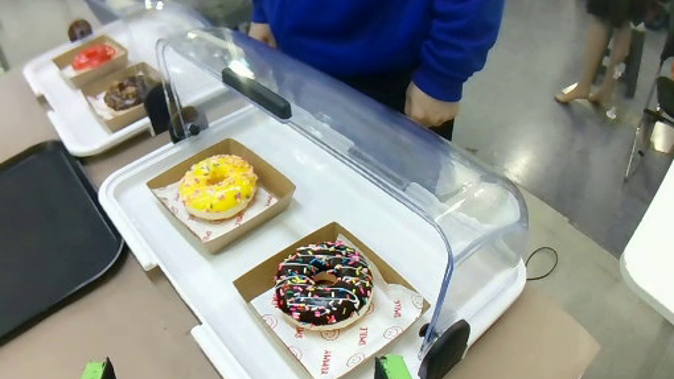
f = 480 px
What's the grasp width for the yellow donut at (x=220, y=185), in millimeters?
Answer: 90 millimeters.
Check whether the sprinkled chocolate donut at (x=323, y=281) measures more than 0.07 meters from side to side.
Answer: Yep.
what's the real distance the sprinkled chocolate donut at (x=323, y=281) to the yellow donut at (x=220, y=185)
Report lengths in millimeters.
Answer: 185 millimeters.
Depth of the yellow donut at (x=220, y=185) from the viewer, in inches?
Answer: 21.8 inches.
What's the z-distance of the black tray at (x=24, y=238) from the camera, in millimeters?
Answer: 582 millimeters.
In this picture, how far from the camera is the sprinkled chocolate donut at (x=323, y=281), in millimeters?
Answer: 441 millimeters.
